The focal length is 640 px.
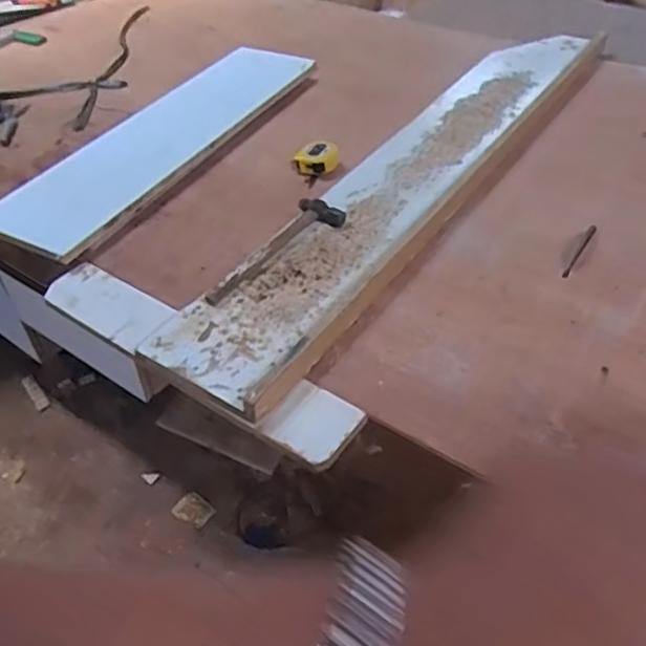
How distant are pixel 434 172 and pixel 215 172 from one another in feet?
1.386

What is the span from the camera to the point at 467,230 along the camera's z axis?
105.6 cm

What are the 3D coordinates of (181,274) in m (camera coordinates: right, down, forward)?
(-0.222, -0.077, 1.005)

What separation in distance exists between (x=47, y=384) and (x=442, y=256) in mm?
1224

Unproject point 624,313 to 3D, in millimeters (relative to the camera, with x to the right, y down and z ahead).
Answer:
(433, -14, 918)

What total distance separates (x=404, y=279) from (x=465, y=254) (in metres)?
0.116

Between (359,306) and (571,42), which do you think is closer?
(359,306)

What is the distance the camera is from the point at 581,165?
119.4 centimetres

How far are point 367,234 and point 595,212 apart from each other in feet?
1.279

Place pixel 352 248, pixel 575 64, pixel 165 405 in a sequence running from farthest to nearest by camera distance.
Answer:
pixel 165 405
pixel 575 64
pixel 352 248

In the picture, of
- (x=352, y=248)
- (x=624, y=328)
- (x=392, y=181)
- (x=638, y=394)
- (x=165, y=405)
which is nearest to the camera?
(x=638, y=394)

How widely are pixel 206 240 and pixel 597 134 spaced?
2.598 ft

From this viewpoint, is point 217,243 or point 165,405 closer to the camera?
point 217,243

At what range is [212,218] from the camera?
113.3 cm

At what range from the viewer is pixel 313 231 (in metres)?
1.051

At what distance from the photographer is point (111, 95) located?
1.479 meters

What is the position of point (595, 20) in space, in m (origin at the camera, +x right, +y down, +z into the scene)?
(0.718, -0.798, 1.684)

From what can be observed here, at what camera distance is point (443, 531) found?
77.7 centimetres

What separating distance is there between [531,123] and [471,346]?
2.035ft

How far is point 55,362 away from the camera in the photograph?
68.85 inches

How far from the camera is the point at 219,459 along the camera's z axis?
1.704m

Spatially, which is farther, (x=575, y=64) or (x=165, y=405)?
(x=165, y=405)

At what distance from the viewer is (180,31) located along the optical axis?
175.4 cm
